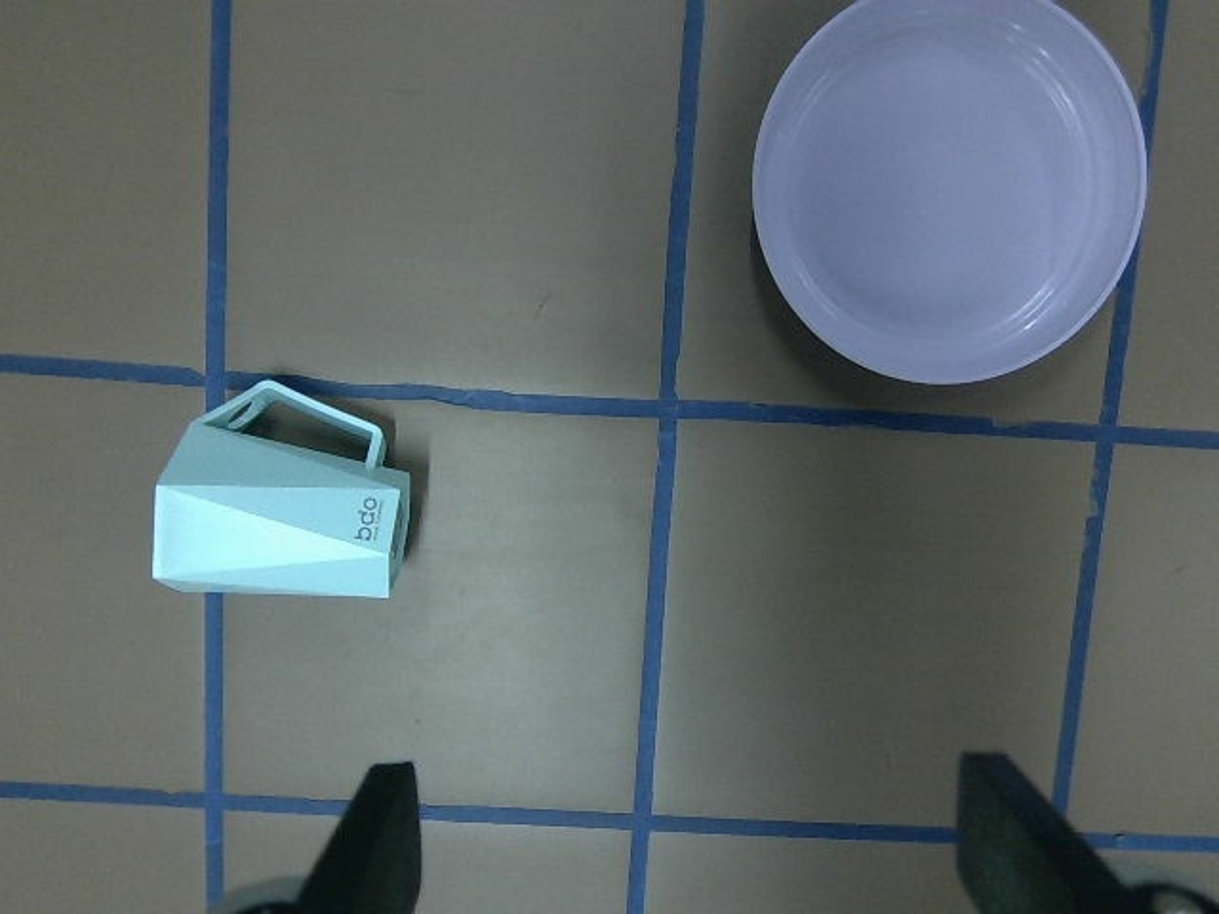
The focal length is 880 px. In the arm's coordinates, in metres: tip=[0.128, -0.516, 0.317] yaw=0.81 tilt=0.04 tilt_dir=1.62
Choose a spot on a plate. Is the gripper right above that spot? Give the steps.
Plate: at (949, 160)
Going straight down, the gripper lands at: (624, 516)
Offset right in the image ≈ 0.173 m
Offset up in the image ≈ 0.185 m
Image right, in the arm's axes = (cos(yaw), sin(yaw)) = (cos(0.81), sin(0.81)) = (0.689, 0.724)
Image up, in the arm's axes = (-sin(yaw), cos(yaw)) = (-0.724, 0.689)
Move = offset right × image right + offset up × image up = 0.173 × (0.689, 0.724) + 0.185 × (-0.724, 0.689) = (-0.015, 0.253) m
Target = tip + move = (0.128, -0.516) + (-0.015, 0.253) = (0.113, -0.263) m
Length of the move = √((-0.015)² + 0.253²) = 0.253 m
Lined up (within 0.02 m)? 0.253 ≥ 0.02, so no
